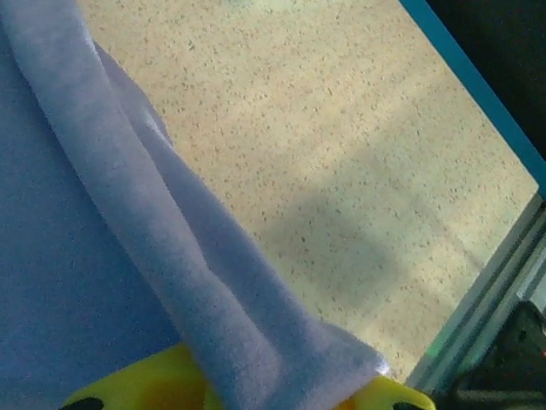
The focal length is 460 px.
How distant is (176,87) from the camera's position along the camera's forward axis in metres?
0.394

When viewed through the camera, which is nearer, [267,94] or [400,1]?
[267,94]

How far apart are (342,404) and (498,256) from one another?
514 millimetres

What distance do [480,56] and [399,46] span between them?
5.65 inches

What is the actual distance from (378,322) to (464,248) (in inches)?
5.83

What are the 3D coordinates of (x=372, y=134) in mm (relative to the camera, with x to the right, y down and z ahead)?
(105, -75, 489)

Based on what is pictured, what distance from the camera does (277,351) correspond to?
0.074 meters

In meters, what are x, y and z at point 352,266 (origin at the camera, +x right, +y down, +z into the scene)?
(0.072, 0.055, 0.425)

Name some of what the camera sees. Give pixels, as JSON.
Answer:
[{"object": "t-shirt", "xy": [159, 254]}]

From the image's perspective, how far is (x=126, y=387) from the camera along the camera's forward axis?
2.63 inches

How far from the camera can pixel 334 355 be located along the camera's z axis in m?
0.073

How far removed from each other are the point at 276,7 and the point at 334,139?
157mm

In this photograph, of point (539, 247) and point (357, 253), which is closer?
point (357, 253)

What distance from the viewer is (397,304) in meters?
0.437

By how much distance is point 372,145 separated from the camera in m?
0.484

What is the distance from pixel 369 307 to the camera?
1.380 ft

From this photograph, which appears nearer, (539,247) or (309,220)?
(309,220)

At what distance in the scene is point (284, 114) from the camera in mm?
442
